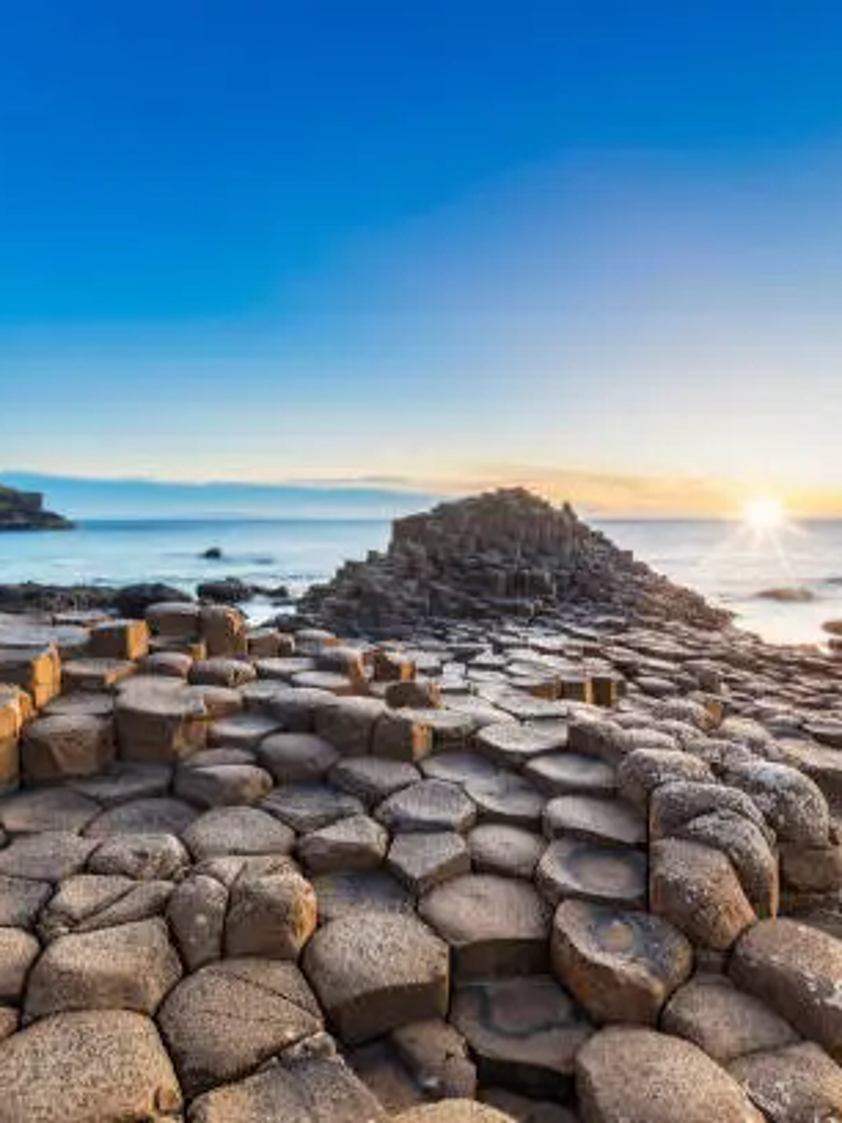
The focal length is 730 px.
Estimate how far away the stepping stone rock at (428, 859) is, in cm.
337.9
